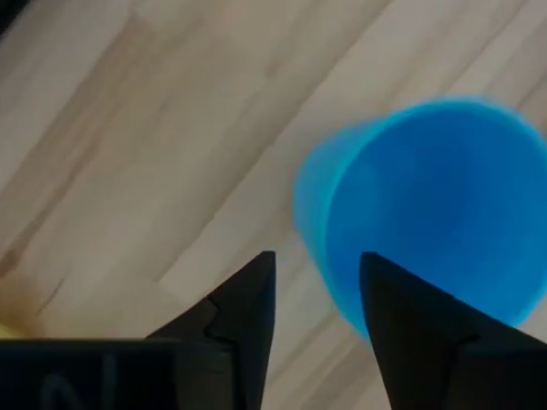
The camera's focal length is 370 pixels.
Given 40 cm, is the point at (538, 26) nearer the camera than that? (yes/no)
yes
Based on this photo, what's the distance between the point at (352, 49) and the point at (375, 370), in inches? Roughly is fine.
about 7 in
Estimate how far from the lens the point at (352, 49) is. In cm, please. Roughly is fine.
about 19 cm
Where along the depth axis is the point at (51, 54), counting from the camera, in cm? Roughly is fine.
about 18 cm
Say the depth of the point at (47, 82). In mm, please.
about 185 mm
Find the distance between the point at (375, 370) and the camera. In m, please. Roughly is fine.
about 0.22 m
